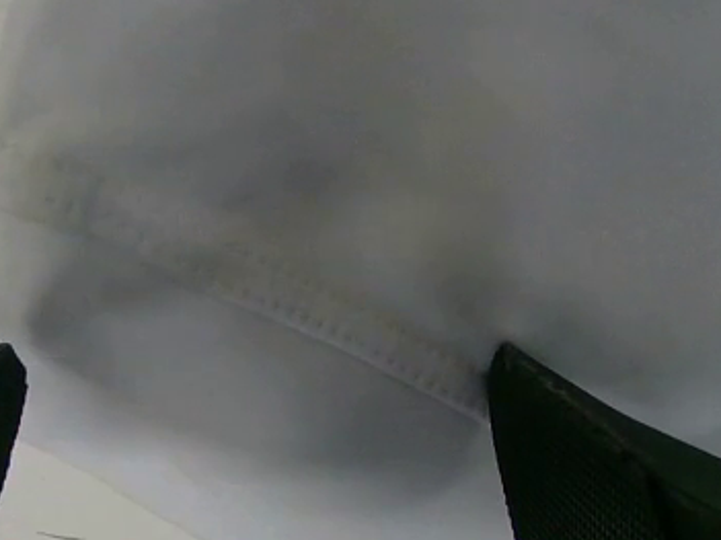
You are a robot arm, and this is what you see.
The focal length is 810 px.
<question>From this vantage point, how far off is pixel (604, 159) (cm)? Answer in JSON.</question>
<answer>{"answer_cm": 13.0}</answer>
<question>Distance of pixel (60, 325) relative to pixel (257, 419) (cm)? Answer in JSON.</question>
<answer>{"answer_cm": 4.6}</answer>
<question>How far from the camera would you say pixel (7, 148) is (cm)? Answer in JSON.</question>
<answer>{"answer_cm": 14.6}</answer>
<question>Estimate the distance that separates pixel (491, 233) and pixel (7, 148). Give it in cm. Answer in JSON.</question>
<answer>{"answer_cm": 9.0}</answer>
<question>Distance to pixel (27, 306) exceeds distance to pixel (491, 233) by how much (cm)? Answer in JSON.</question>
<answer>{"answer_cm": 2.5}</answer>
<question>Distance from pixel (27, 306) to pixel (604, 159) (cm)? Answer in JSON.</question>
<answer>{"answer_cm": 11.6}</answer>
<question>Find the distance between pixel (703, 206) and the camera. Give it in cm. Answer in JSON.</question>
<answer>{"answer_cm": 13.1}</answer>
